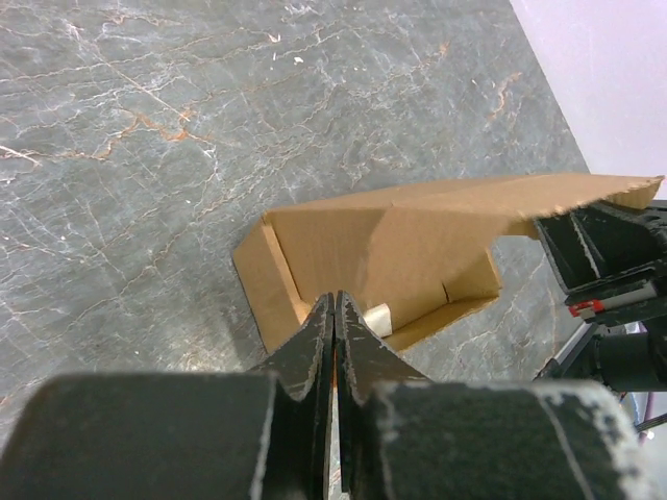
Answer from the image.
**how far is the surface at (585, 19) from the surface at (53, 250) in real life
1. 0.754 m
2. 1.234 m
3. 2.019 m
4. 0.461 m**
1. 0.754 m

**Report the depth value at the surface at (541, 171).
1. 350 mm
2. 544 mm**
2. 544 mm

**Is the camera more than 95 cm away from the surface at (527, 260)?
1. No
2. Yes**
1. No

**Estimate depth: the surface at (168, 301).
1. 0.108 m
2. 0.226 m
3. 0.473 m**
2. 0.226 m

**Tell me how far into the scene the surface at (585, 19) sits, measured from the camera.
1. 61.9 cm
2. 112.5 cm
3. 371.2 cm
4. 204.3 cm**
1. 61.9 cm

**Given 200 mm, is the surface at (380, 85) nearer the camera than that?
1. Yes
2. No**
2. No

